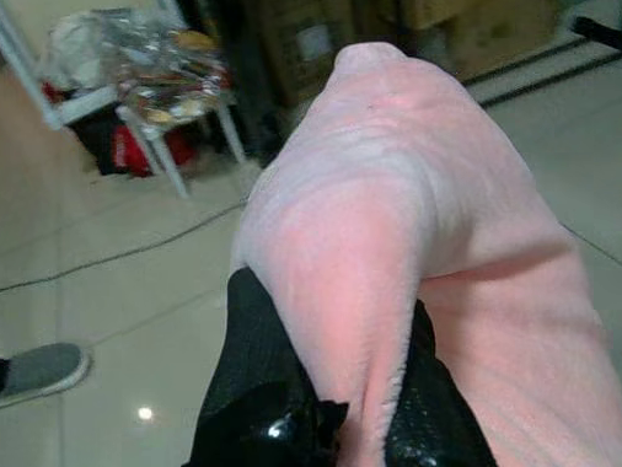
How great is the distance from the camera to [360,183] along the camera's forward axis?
0.246 ft

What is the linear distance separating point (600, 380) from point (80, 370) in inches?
44.26

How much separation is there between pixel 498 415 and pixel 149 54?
122.1 cm

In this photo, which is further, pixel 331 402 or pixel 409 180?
pixel 409 180

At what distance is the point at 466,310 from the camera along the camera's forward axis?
0.115 meters

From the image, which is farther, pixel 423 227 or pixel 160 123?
pixel 160 123

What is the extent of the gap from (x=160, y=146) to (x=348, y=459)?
1350mm

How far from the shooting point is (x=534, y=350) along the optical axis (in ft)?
0.366

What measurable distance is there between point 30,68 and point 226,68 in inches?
26.38

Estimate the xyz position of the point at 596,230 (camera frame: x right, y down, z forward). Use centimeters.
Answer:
(56.7, -0.5, 103.4)

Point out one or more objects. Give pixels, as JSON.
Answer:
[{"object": "pink pillow", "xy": [439, 264]}]

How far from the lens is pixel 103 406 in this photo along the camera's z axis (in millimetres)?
998

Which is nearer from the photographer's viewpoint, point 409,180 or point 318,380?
point 318,380

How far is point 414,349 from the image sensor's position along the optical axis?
62 mm

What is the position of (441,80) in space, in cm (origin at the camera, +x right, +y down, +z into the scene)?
(4.8, -5.6, 18.9)

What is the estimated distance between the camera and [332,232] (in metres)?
0.066

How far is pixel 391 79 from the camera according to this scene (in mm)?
171

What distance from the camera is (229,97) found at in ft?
4.467
